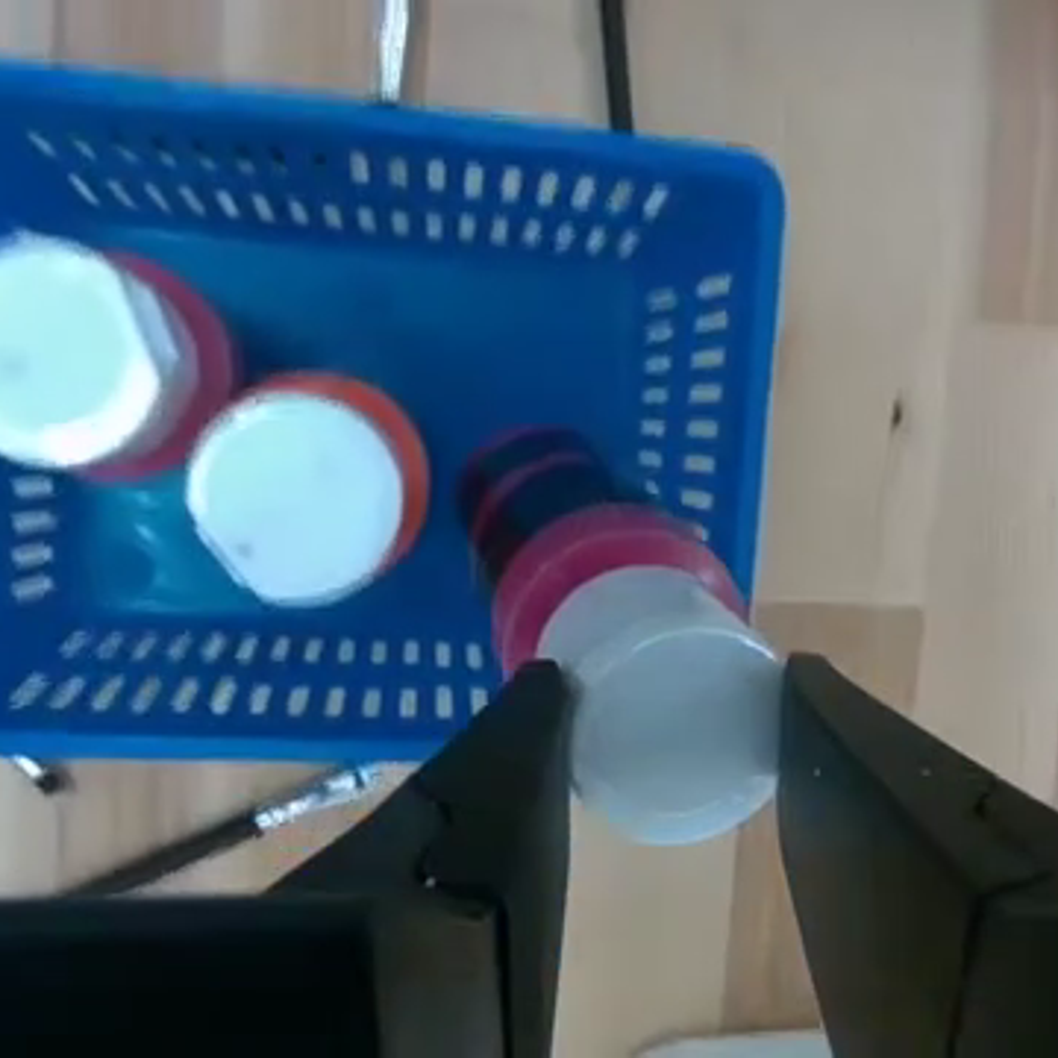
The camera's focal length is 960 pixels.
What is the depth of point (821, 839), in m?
0.084
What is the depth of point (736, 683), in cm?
10.1
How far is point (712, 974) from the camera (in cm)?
25.1
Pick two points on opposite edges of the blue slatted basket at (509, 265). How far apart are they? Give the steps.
Real span: about 11.3 cm
Opposite edges: (294, 756), (319, 98)
Span in the image = sqrt((319 - 294)^2 + (756 - 98)^2) = 658 px
